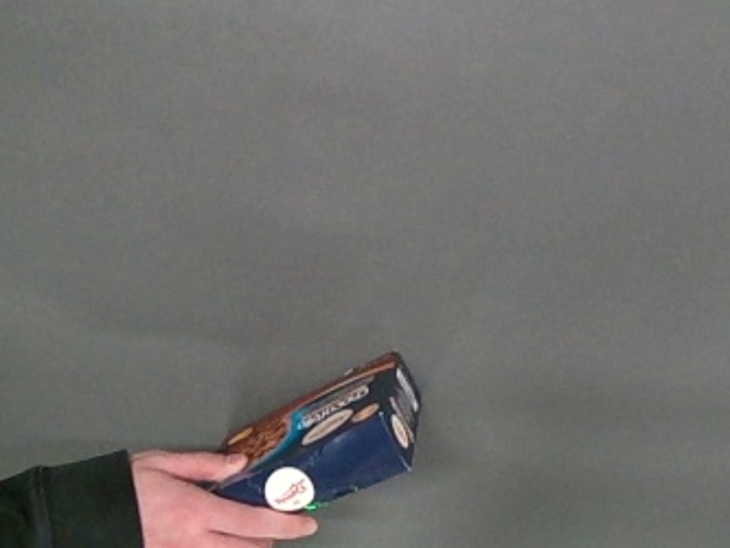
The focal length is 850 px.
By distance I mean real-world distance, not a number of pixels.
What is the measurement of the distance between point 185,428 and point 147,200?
0.541 feet

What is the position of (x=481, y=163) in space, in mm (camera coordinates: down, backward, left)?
(-70, -534, -74)

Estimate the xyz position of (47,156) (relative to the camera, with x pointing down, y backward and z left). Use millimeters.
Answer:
(-74, -559, 201)

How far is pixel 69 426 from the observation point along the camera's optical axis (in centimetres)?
61.6

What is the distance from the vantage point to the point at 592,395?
0.58 m

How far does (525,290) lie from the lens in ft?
1.83

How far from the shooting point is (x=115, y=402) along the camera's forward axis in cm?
60.8

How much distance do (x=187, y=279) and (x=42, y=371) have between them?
12.5 cm

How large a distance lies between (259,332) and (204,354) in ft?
0.14

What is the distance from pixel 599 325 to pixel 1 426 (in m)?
0.42

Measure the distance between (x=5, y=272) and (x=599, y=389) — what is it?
0.41m

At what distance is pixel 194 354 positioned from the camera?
0.59 meters

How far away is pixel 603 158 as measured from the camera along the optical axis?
1.721 feet

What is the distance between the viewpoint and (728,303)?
54.5 centimetres

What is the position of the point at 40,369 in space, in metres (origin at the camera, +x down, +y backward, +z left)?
(0.066, -0.605, 0.222)

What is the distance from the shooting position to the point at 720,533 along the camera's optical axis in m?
0.60

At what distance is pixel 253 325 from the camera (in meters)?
0.58

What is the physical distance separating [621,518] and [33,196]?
0.46 m
